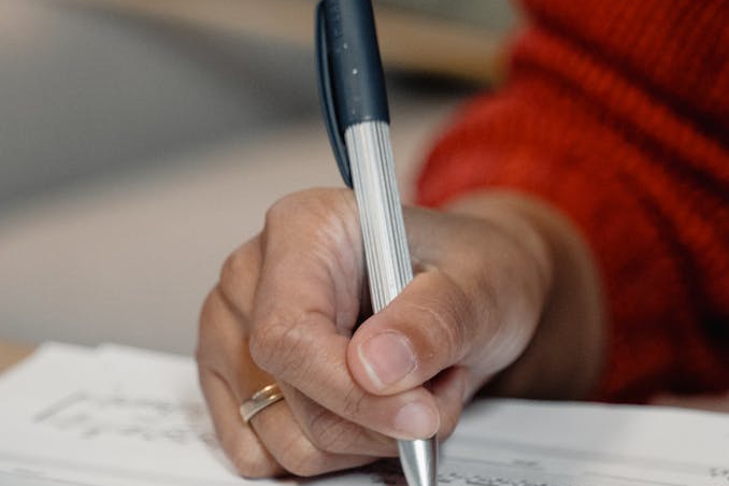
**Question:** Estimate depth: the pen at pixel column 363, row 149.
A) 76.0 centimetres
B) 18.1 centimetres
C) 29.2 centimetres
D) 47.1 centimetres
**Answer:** D

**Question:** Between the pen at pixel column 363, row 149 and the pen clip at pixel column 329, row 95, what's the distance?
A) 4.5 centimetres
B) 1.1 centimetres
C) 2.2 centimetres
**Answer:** C

